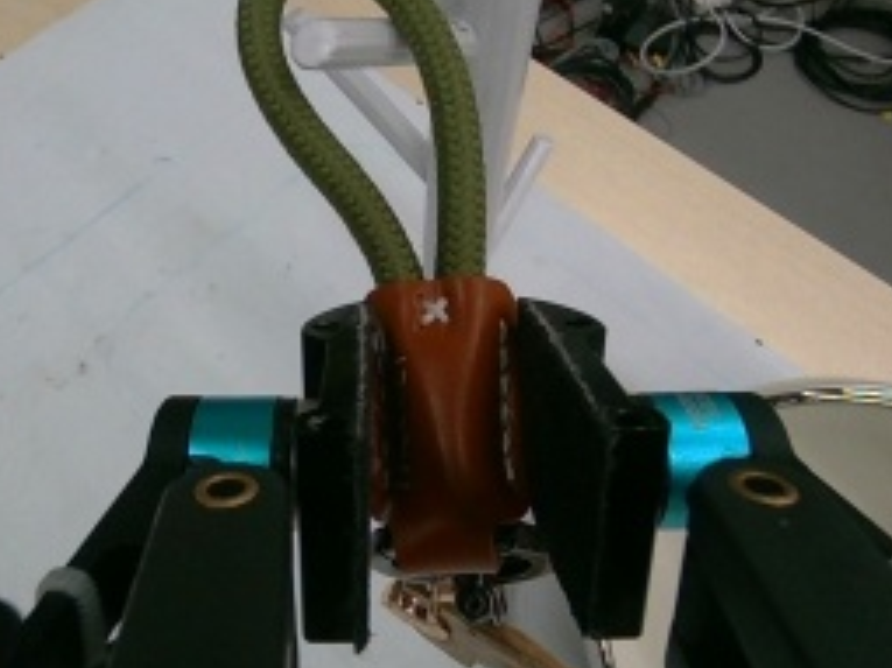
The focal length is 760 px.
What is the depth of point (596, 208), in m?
0.370
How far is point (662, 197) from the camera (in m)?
0.377
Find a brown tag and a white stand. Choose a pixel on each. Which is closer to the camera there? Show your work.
Brown tag: pixel (446, 484), depth: about 9.4 cm
White stand: pixel (327, 50), depth: about 11.5 cm
Compare the depths: 9.4 < 11.5
Closer to the camera: brown tag
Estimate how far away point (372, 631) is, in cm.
27.7
